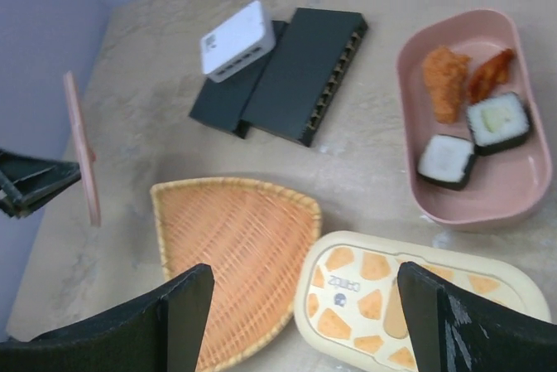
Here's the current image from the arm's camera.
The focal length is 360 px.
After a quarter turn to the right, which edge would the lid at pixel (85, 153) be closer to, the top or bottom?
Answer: top
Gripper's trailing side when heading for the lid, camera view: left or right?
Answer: right
